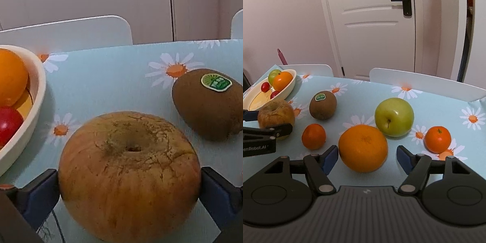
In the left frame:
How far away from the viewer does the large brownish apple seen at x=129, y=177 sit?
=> 11.9 centimeters
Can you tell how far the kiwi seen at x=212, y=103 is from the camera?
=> 19.2 centimeters
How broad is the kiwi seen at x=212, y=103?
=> 4.7 centimeters
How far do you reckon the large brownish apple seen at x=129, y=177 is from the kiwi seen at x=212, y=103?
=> 9.5 centimeters
